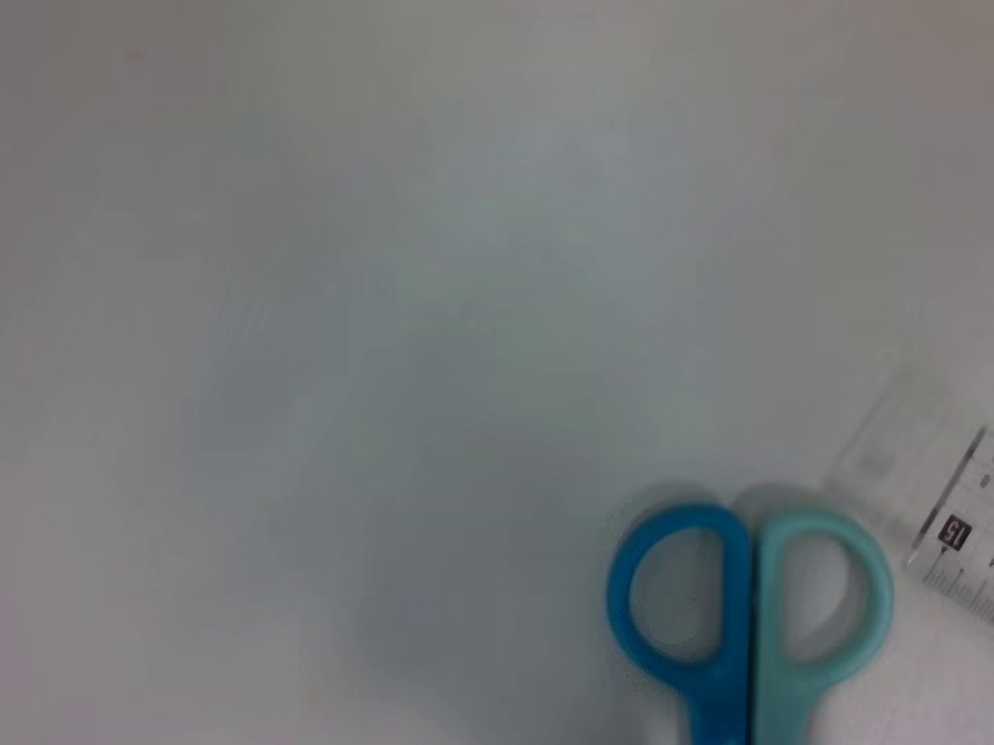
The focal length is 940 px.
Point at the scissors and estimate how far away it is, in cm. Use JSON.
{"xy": [750, 675], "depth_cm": 17.9}
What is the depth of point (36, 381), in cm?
17.8
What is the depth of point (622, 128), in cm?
17.7
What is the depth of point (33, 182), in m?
0.176
